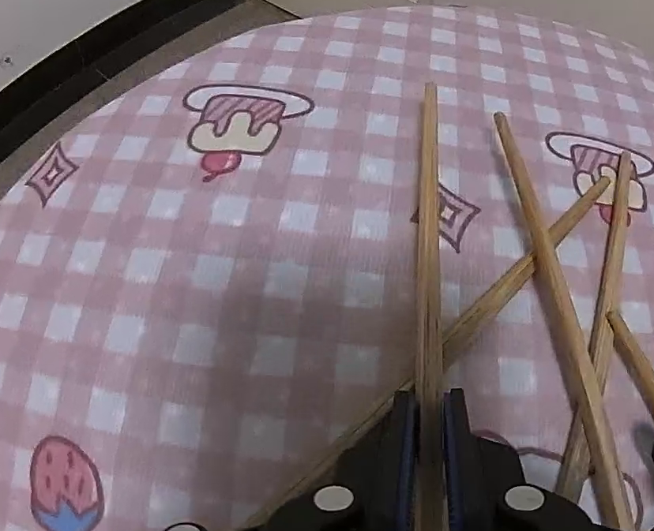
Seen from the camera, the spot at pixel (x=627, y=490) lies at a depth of 11.6 cm.
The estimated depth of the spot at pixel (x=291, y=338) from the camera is 14.3 cm.
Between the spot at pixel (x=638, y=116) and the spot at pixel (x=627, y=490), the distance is 18.0 cm.
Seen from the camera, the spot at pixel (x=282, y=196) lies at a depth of 16.8 cm.
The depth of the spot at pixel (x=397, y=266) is 15.5 cm.
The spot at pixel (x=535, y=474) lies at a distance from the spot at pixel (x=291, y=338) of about 8.1 cm.
